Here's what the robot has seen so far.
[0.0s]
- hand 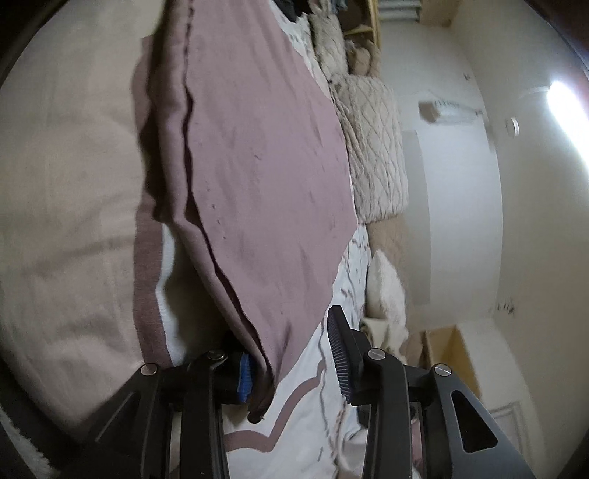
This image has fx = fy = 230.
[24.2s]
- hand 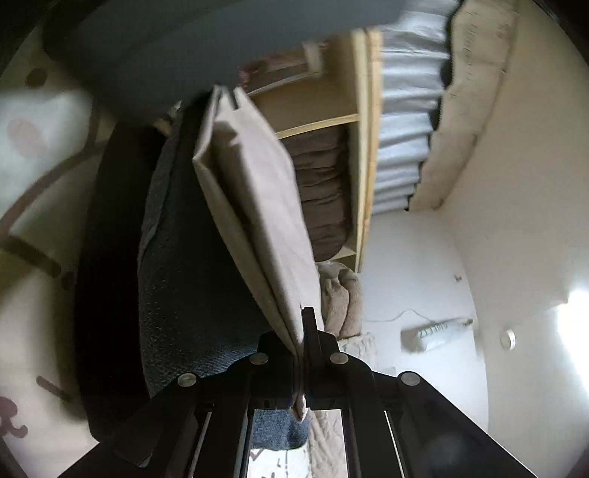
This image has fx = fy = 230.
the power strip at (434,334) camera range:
97.9 cm.
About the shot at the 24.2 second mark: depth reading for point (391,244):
126.0 cm.
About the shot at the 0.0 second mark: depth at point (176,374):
6.4 cm.
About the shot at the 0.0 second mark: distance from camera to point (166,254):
7.5 cm.
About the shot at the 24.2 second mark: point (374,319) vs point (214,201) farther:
Point (374,319).
